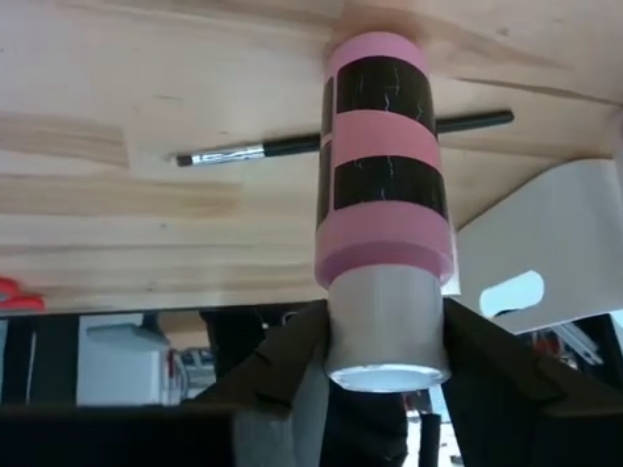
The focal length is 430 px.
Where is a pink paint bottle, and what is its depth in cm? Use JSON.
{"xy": [385, 251], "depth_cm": 9.4}
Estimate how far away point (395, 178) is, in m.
0.102
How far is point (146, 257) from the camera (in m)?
0.291
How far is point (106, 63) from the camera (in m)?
0.129
